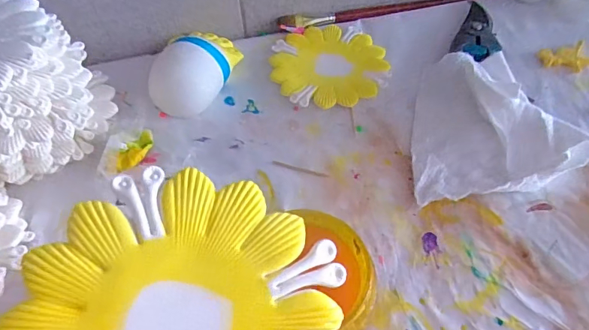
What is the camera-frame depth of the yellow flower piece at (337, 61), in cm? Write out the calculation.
Edges: (270, 66), (391, 66)
True size across the view ≈ 13.2 cm
Size in pixels = 391 - 270 = 121 px
Focal length ≈ 430 px
Depth = focal length × true size / size in pixels = 430 × 13.2 / 121 = 46.9 cm
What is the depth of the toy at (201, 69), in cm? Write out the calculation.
Edges: (215, 34), (162, 111)
True size across the view ≈ 9.8 cm
Size in pixels = √((215 - 162)² + (111 - 34)²) = 93 px
Depth = focal length × true size / size in pixels = 430 × 9.8 / 93 = 45.3 cm
